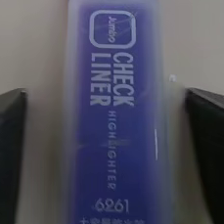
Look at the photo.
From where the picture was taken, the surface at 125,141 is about 8.9 cm away.
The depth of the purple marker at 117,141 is 8.9 cm.
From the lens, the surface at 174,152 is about 10.5 cm away.
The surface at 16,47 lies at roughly 11.4 cm from the camera.
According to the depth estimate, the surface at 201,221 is 9.9 cm from the camera.
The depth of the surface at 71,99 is 9.4 cm.
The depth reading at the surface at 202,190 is 10.1 cm.
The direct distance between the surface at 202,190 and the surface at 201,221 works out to 0.7 cm.
